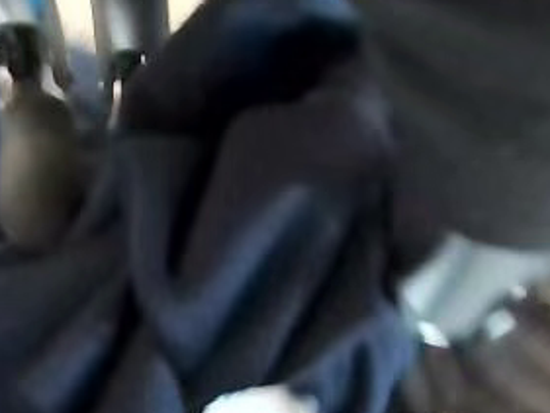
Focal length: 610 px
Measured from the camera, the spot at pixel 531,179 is 0.075m away.
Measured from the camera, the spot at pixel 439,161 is 0.078m away.
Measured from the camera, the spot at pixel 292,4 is 0.111m away.
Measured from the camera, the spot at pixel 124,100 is 0.106m away.
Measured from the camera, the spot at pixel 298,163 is 0.097m away.
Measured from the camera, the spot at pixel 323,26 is 0.113m away.
